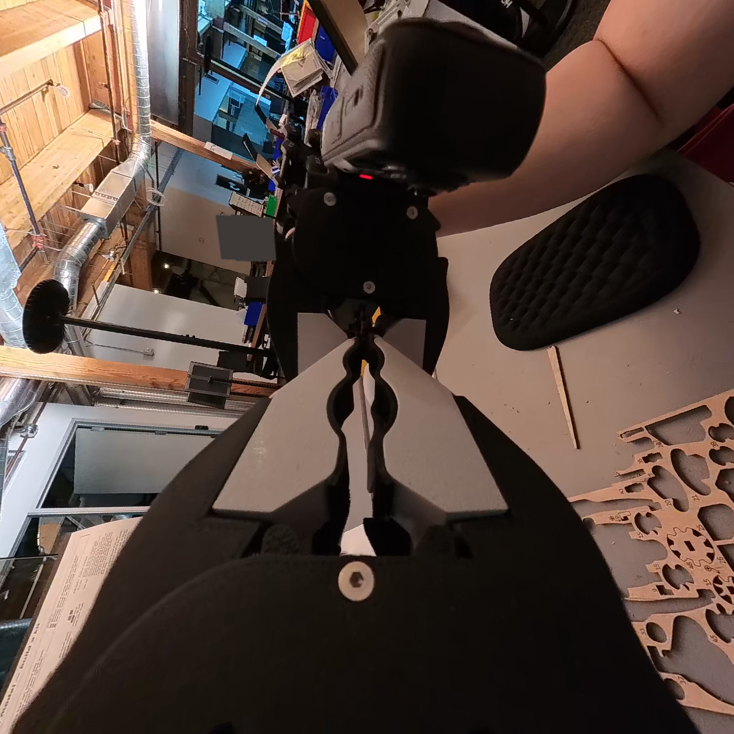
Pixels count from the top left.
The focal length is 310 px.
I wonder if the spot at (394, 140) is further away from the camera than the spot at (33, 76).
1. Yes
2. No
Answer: 2
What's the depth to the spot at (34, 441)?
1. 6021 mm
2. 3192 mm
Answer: 2
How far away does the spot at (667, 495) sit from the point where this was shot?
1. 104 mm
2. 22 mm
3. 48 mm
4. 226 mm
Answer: 4
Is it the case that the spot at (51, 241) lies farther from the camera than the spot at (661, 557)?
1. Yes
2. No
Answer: 1
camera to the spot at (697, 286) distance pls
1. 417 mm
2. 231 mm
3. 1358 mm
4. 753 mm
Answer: 2
